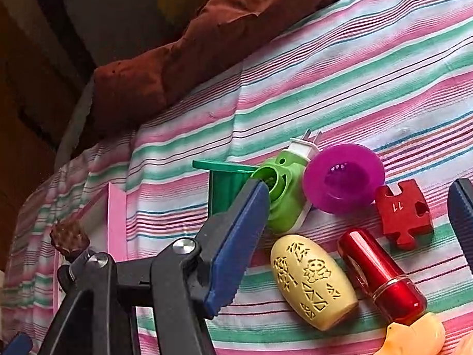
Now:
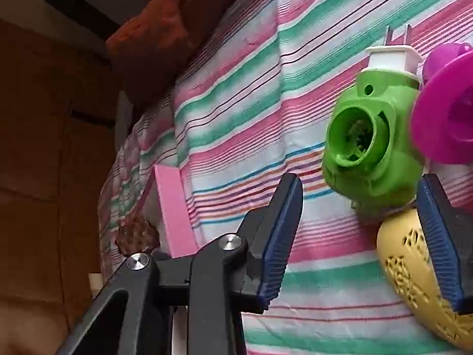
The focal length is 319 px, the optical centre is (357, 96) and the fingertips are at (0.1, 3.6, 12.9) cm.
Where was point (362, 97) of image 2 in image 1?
[276, 164]
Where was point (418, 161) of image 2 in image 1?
[300, 204]
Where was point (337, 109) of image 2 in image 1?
[259, 167]
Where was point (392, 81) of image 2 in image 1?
[297, 160]
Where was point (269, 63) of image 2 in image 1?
[223, 134]
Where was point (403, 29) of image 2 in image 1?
[316, 132]
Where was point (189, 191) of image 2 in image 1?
[132, 212]
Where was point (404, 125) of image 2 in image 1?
[295, 184]
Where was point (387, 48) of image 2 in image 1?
[301, 141]
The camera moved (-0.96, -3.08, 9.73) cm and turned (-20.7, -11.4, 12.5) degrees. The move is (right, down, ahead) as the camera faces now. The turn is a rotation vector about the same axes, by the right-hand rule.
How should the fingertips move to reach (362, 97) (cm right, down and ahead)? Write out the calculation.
Same point in image 1: (276, 164)
Lens distortion: too large to triangulate
Depth ≈ 14.7 cm
Right of the camera = (x - centre x) · depth / focal length = (362 - 357) · 14.7 / 319 = 0.2 cm
Down from the camera = (y - centre y) · depth / focal length = (97 - 96) · 14.7 / 319 = 0.0 cm
Offset = (right, down, depth) - fingertips = (0.2, 0.0, 14.7) - (0.1, 3.6, 12.9) = (0.1, -3.6, 1.8) cm
Would closing now pinch that exact spot? no
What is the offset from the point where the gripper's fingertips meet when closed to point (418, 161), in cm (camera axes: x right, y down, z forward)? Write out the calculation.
Same point in image 1: (300, 204)
Lens distortion: too large to triangulate
Depth ≈ 13.7 cm
Right of the camera = (x - centre x) · depth / focal length = (418 - 357) · 13.7 / 319 = 2.6 cm
Down from the camera = (y - centre y) · depth / focal length = (161 - 96) · 13.7 / 319 = 2.8 cm
Offset = (right, down, depth) - fingertips = (2.6, 2.8, 13.7) - (0.1, 3.6, 12.9) = (2.5, -0.8, 0.8) cm
Would closing now pinch that exact spot? maybe
